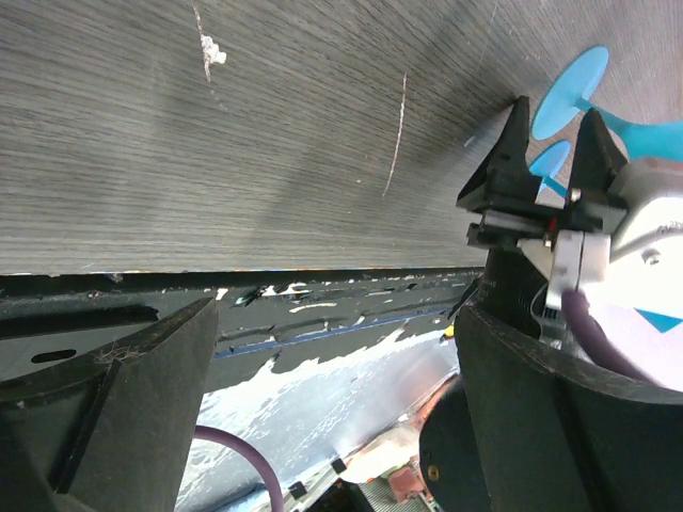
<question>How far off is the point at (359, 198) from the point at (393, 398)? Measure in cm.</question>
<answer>Somewhere around 56.4 cm.</answer>
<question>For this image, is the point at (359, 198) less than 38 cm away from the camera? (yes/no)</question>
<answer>Yes</answer>
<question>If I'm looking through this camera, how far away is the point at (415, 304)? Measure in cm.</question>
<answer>The depth is 44.4 cm.</answer>
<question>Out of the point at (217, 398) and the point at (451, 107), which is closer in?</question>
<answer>The point at (451, 107) is closer.</answer>
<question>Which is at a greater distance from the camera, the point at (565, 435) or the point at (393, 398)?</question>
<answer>The point at (393, 398), by depth.</answer>
